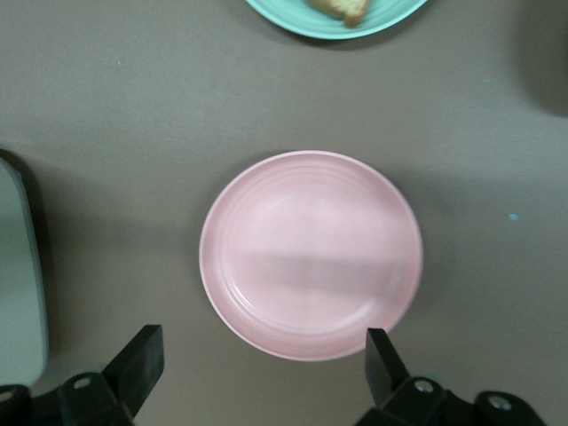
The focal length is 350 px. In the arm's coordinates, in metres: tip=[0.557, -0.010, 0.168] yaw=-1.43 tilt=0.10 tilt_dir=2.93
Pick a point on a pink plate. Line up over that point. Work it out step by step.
Pink plate: at (311, 248)
Where the gripper would land: (281, 250)
Offset right in the image ≈ 0.028 m
Offset up in the image ≈ 0.002 m
Image right, in the arm's axes = (cos(yaw), sin(yaw)) = (cos(-1.43), sin(-1.43)) = (0.140, -0.990)
Image up, in the arm's axes = (-sin(yaw), cos(yaw)) = (0.990, 0.140)
Move = offset right * image right + offset up * image up = 0.028 * (0.140, -0.990) + 0.002 * (0.990, 0.140) = (0.006, -0.027) m
Goal = tip + move = (0.557, -0.010) + (0.006, -0.027) = (0.563, -0.037) m
Distance to move = sqrt(0.006^2 + (-0.027)^2) = 0.028 m
Lined up already (within 0.02 m)? 0.028 >= 0.02, so no
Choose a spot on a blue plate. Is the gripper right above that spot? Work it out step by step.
Blue plate: at (295, 15)
Where the gripper would land: (281, 250)
Offset right in the image ≈ 0.015 m
Offset up in the image ≈ 0.202 m
Image right, in the arm's axes = (cos(yaw), sin(yaw)) = (cos(-1.43), sin(-1.43)) = (0.140, -0.990)
Image up, in the arm's axes = (-sin(yaw), cos(yaw)) = (0.990, 0.140)
Move = offset right * image right + offset up * image up = 0.015 * (0.140, -0.990) + 0.202 * (0.990, 0.140) = (0.202, 0.013) m
Goal = tip + move = (0.557, -0.010) + (0.202, 0.013) = (0.759, 0.003) m
Distance to move = sqrt(0.202^2 + 0.013^2) = 0.202 m
Lined up (within 0.02 m)? 0.202 >= 0.02, so no
